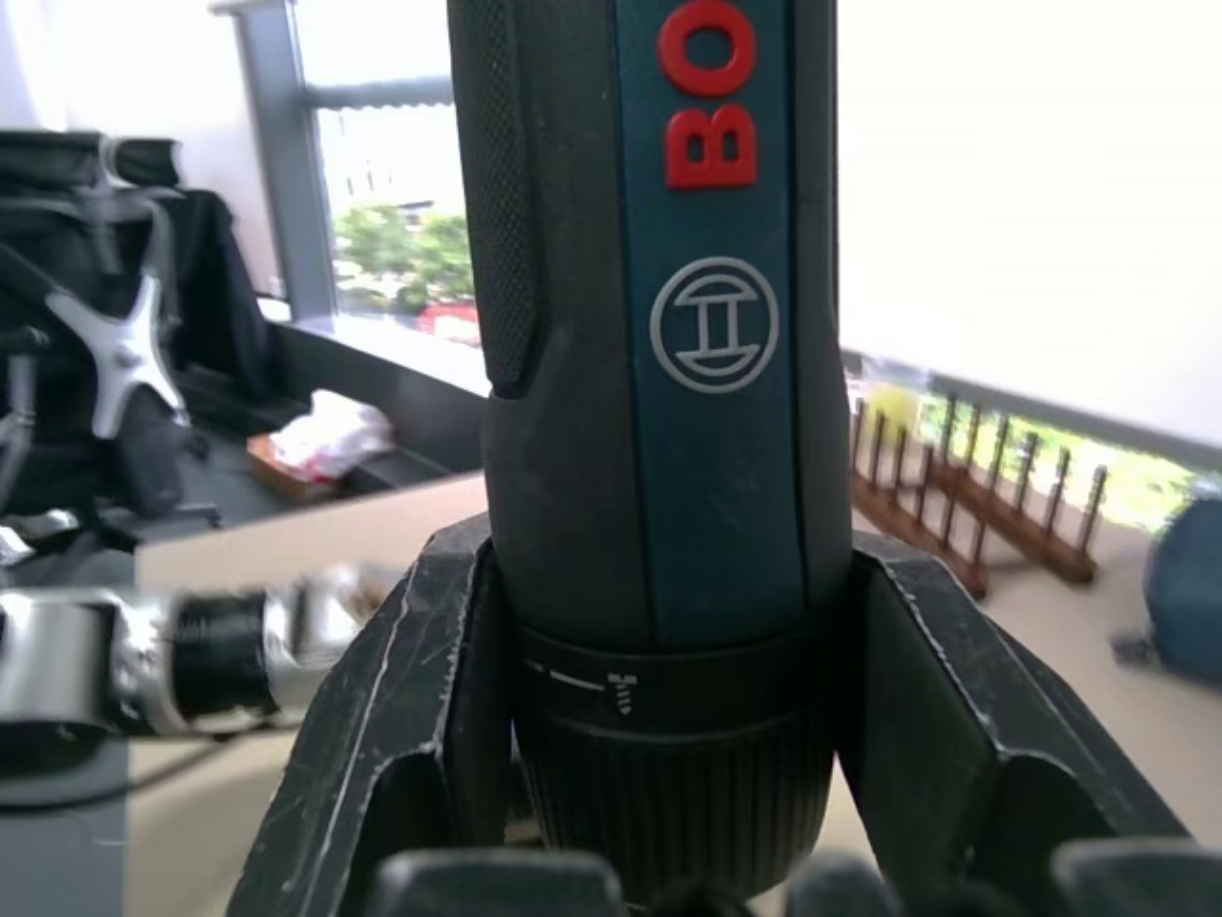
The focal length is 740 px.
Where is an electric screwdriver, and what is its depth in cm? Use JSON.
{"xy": [652, 138], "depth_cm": 6.1}
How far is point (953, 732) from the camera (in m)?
0.060
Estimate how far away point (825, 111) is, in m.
0.066
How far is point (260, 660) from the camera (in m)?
0.296
